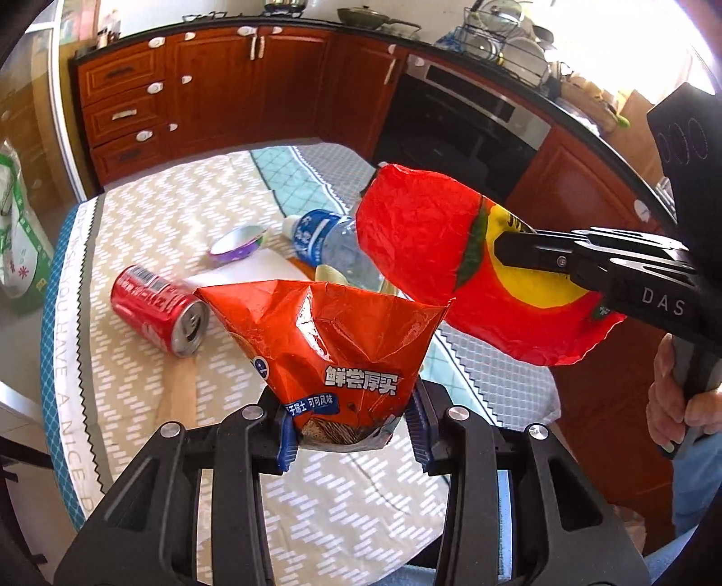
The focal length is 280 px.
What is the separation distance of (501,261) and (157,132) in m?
1.42

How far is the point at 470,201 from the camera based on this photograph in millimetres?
139

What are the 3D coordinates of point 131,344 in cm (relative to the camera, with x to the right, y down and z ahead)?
(-22.2, 5.1, 20.9)

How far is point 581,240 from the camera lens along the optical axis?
0.10m

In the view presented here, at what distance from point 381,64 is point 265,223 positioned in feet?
3.22

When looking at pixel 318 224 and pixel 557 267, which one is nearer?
pixel 557 267

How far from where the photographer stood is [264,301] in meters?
0.09

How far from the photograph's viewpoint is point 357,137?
3.758 feet

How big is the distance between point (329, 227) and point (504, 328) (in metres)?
0.18

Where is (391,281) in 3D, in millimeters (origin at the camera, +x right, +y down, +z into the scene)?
(25, -8, 181)

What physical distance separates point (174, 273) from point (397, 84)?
3.349 ft

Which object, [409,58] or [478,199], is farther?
[409,58]

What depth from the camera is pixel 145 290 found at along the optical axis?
0.19 metres

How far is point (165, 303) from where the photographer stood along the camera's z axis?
188 mm

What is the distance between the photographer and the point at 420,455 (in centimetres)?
7.3

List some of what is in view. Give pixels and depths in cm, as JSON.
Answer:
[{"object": "orange snack bag", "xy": [333, 334], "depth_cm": 8.8}]

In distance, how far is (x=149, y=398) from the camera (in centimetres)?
18.7

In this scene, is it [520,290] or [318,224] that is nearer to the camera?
[520,290]
